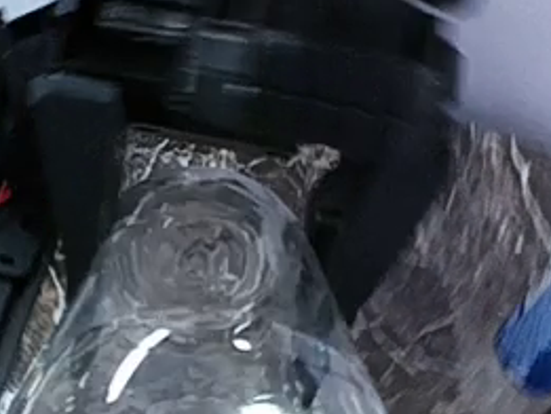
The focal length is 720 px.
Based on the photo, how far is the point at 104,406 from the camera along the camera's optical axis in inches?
4.33

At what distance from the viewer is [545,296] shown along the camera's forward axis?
1.187 feet

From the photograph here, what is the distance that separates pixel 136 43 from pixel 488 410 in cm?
37.1

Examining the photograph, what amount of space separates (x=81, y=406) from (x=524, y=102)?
2.106 ft

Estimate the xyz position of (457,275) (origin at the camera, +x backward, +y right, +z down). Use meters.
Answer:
(-0.534, 0.138, 0.050)

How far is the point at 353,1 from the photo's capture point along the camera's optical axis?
3.41 inches

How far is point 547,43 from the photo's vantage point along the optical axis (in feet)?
2.05

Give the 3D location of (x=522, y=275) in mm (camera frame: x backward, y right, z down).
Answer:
(-550, 196, 51)

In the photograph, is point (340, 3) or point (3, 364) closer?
point (340, 3)

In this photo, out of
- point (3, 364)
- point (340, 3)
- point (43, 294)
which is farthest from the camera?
point (43, 294)

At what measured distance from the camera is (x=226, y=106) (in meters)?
0.09

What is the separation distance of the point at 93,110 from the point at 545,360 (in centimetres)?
31.0

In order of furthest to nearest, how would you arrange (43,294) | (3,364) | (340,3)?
(43,294)
(3,364)
(340,3)

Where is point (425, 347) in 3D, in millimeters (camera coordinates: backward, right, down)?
(-488, 105, 95)

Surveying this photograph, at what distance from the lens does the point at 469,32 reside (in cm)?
62.8

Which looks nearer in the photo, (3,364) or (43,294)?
(3,364)

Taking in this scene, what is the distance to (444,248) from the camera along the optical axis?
54.8cm

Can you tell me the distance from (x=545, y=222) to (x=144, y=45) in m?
0.51

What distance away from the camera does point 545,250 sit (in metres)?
0.57

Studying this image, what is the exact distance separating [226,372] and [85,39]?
91 millimetres

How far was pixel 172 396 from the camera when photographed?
0.361ft

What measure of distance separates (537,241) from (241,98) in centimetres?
53.6
